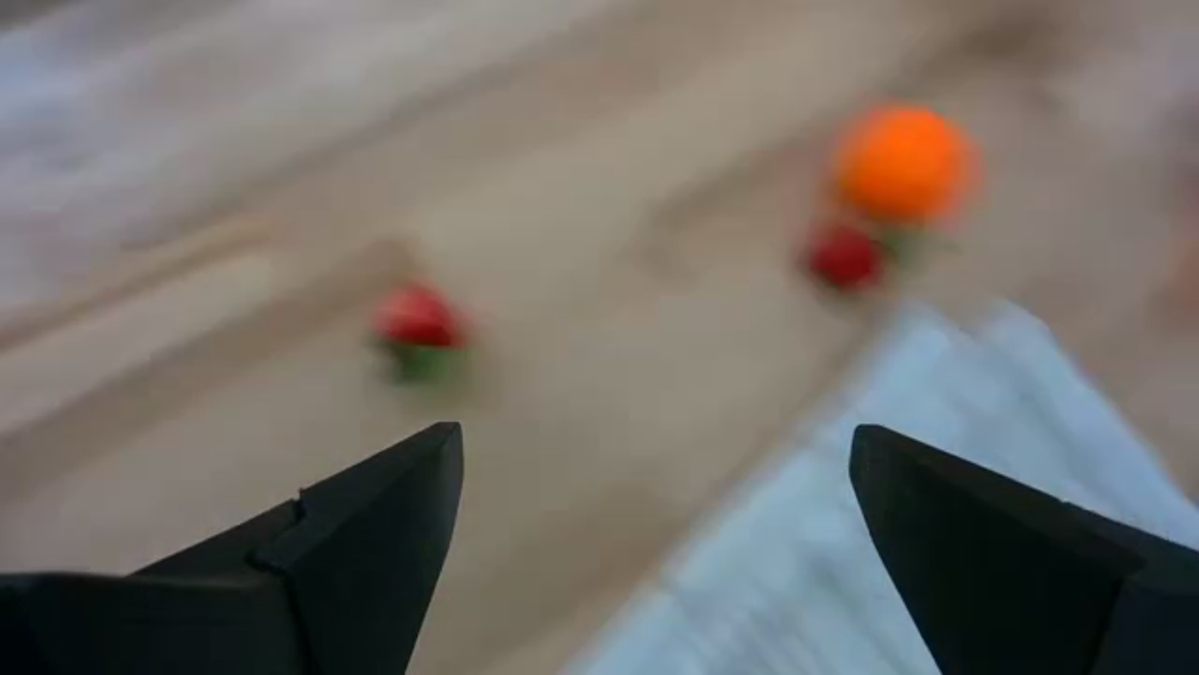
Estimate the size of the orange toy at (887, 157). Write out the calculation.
True size ≈ 5.1 cm
Edges: (849, 138), (958, 192)
Size in pixels = √((958 - 849)² + (192 - 138)²) = 122 px
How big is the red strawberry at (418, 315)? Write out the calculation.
True size ≈ 2.8 cm
Edges: (379, 315), (454, 315)
Size in pixels = 454 - 379 = 75 px
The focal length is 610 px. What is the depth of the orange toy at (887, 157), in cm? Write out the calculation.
Depth = focal length · true size / size in pixels = 610 · 5.1 / 122 = 25.5 cm
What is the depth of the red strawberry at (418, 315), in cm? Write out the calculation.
Depth = focal length · true size / size in pixels = 610 · 2.8 / 75 = 22.8 cm
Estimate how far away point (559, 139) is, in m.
0.275
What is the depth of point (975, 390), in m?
0.229
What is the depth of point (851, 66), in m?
0.299
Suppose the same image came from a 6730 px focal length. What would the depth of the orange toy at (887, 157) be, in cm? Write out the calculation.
Depth = focal length · true size / size in pixels = 6730 · 5.1 / 122 = 281.3 cm
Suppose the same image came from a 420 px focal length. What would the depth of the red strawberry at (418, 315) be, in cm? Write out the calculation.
Depth = focal length · true size / size in pixels = 420 · 2.8 / 75 = 15.7 cm
